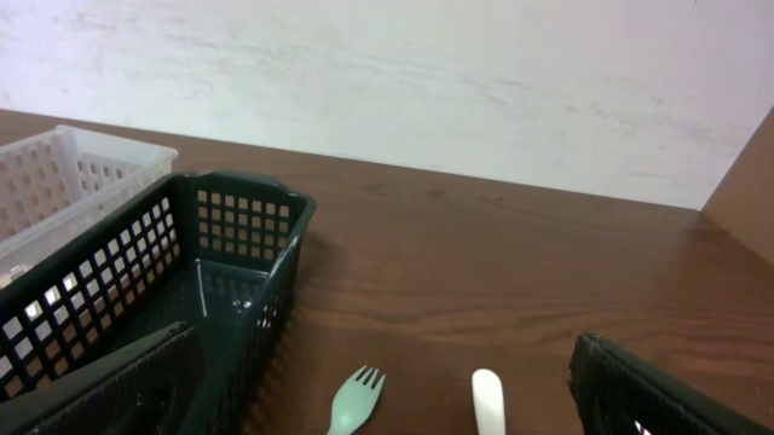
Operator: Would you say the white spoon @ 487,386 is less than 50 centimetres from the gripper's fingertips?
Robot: yes
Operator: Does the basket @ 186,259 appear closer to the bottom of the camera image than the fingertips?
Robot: no
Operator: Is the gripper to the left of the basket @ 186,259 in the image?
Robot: no
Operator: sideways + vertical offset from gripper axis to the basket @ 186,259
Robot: left: 17.9 centimetres and down: 11.1 centimetres
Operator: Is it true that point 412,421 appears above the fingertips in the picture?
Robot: no
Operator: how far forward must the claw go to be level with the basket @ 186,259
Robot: 23.2 centimetres
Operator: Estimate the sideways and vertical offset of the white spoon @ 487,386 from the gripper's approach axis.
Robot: right: 7.6 centimetres and down: 16.3 centimetres
